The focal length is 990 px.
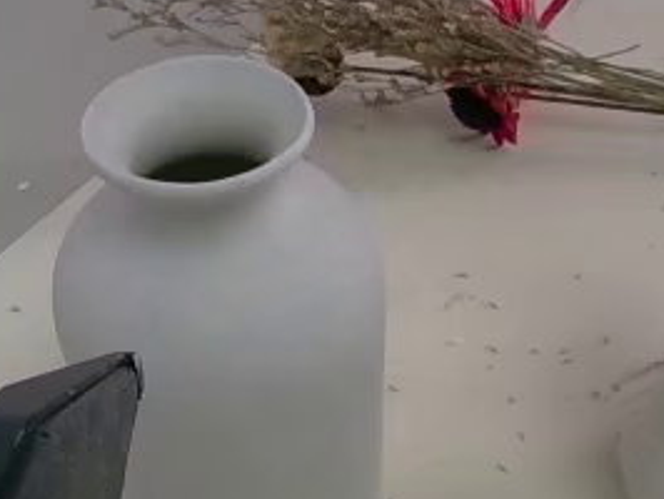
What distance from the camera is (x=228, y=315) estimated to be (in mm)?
196

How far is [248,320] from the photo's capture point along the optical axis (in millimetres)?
197

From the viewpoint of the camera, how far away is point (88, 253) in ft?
0.635

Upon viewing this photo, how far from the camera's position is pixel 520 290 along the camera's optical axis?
349 millimetres

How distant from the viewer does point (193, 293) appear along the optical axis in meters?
0.193

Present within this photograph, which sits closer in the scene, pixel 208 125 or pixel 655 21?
pixel 208 125

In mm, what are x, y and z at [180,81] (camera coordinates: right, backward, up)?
(-31, -205, 34)

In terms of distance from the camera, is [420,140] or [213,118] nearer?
[213,118]

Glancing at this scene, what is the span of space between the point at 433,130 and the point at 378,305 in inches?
8.43

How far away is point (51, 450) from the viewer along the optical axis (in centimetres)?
7.8

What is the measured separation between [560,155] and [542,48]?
44 mm

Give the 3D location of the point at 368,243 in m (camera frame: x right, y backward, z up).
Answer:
(0.008, -0.217, 0.001)

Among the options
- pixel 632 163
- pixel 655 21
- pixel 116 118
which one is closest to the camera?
pixel 116 118

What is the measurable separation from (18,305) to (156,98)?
0.172 meters

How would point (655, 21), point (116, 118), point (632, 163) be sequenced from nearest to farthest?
point (116, 118), point (632, 163), point (655, 21)

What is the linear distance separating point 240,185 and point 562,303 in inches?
7.53

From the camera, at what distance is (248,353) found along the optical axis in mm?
199

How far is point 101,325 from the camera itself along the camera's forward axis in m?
0.194

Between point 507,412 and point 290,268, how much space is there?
0.134 metres

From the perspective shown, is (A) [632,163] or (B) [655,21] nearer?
(A) [632,163]

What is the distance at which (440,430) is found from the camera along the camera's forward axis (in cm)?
30.3

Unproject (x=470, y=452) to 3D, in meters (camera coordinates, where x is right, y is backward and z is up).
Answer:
(0.043, -0.296, -0.063)

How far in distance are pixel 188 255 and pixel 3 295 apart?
0.185 meters
